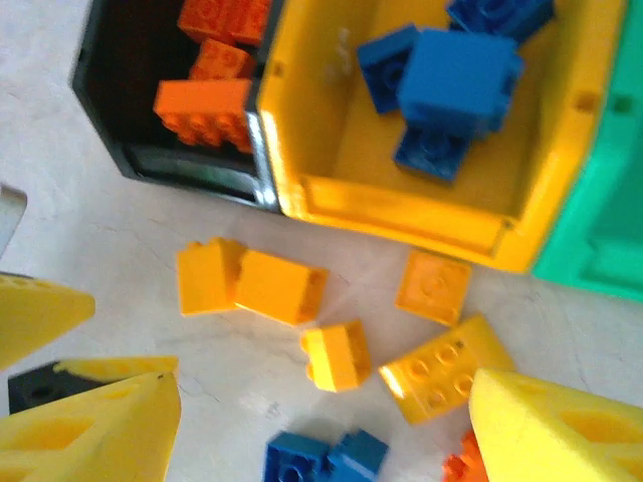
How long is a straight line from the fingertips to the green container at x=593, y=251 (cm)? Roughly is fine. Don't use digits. Twelve centimetres
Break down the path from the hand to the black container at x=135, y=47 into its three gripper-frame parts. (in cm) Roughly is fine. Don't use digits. Left: eleven centimetres, up: seven centimetres, forward: nineteen centimetres
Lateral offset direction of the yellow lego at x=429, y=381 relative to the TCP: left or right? Right
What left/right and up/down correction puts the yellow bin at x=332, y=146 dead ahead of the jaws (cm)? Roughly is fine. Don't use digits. Right: one centimetre, up: two centimetres
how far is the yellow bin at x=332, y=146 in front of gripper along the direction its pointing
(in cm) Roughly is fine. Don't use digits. Fifteen centimetres
